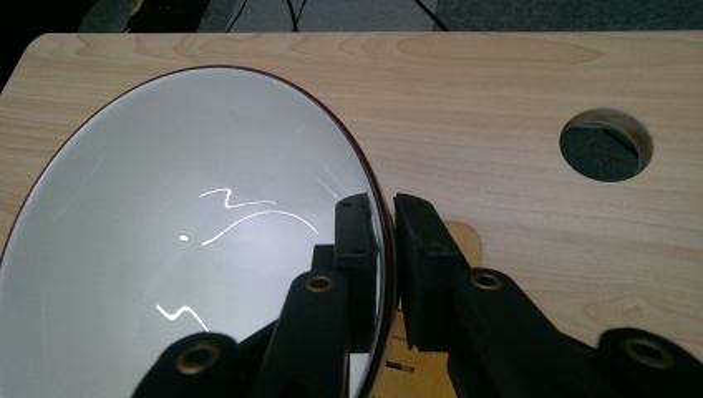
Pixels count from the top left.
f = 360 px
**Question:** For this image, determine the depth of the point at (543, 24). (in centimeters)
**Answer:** 101.2 cm

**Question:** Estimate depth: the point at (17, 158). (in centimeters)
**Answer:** 33.7 cm

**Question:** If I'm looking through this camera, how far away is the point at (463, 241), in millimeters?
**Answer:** 218 mm

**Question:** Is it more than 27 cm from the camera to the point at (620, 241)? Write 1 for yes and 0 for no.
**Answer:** 0

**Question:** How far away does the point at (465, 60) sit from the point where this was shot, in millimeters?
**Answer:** 265 mm

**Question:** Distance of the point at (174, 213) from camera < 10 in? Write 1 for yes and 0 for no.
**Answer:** 1

